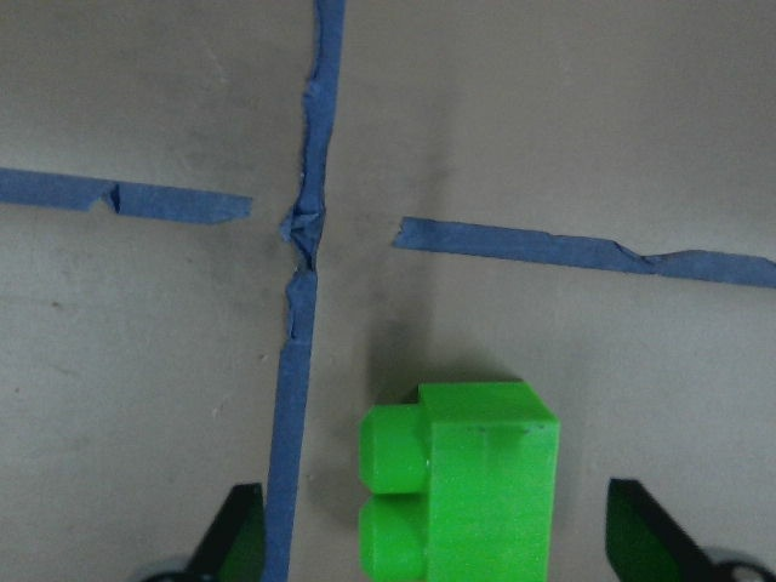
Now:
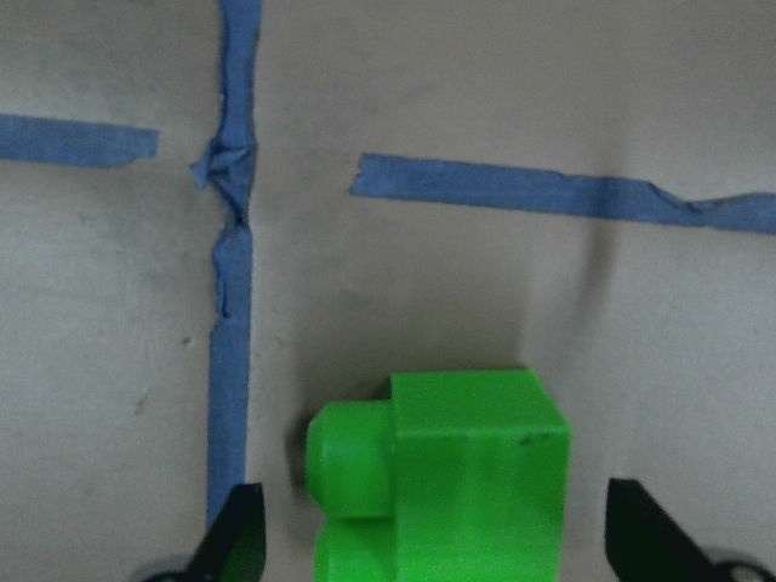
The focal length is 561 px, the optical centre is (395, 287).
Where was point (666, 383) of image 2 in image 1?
[629, 394]
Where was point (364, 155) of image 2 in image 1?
[404, 218]
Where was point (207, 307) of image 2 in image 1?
[279, 331]
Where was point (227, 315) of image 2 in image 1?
[294, 337]
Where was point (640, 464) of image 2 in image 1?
[610, 458]
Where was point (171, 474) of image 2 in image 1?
[240, 465]
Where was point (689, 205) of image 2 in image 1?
[643, 258]
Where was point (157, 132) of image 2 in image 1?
[251, 199]
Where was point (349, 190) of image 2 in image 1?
[392, 244]
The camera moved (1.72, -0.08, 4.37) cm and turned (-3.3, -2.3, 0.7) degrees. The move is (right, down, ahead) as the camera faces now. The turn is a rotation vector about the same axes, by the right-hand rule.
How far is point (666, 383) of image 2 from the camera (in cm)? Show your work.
Same point in image 1: (629, 394)
Lens distortion: small
Corrected for the turn = (629, 394) rotated by (3.3, 2.3, -0.7) degrees = (655, 359)
Disparity in y = 359 - 383 = -24 px
Pixels from centre = 359 - 287 = 72 px
Depth = (focal length × move down - pixels from centre × move ahead) / disparity = (561 × (-0.08) - 72 × 4.37) / (-24) = (-44.88 - 314.64) / (-24) = -359.52 / (-24) = 15.0 cm
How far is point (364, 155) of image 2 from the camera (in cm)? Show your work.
Same point in image 1: (404, 218)
Lens distortion: small
Corrected for the turn = (404, 218) rotated by (3.3, 2.3, -0.7) degrees = (426, 185)
Disparity in x = 426 - 364 = 62 px
Pixels from centre = 426 - 395 = 31 px
Depth = (focal length × move right - pixels from centre × move ahead) / disparity = (561 × 1.72 - 31 × 4.37) / 62 = (964.92 - 135.47) / 62 = 829.45 / 62 = 13.4 cm
